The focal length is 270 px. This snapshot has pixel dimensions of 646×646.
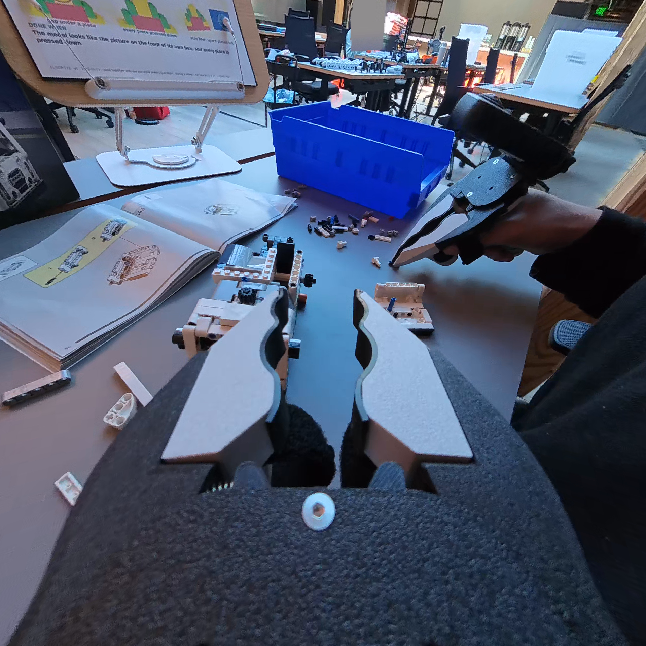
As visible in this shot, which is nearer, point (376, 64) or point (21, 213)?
point (21, 213)

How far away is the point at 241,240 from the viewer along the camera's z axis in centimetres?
37.1

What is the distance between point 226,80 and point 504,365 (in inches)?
21.70

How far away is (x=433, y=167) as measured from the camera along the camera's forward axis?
0.557m

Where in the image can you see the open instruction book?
(105,265)

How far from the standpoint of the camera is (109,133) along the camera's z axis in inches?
106.04

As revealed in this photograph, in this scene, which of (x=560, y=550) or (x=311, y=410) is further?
(x=311, y=410)

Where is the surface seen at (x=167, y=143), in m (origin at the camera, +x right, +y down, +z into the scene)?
(-1.526, -1.757, 2.658)

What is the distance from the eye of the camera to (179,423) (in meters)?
0.070

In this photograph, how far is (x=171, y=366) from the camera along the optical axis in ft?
0.762

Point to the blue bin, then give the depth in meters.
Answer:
(356, 157), 0.434 meters

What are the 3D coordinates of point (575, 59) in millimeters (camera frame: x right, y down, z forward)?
(2450, -2561, 2629)

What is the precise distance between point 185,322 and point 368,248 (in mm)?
261

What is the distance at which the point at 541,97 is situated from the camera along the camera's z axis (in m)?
2.248

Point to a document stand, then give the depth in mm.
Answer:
(168, 164), 497 mm

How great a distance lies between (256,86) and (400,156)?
0.283 metres

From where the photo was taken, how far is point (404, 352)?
94 millimetres

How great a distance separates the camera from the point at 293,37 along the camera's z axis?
3045 mm

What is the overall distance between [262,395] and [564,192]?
4.250m

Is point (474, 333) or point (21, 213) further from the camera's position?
point (21, 213)

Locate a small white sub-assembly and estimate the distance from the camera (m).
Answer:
[405,304], 0.311 m
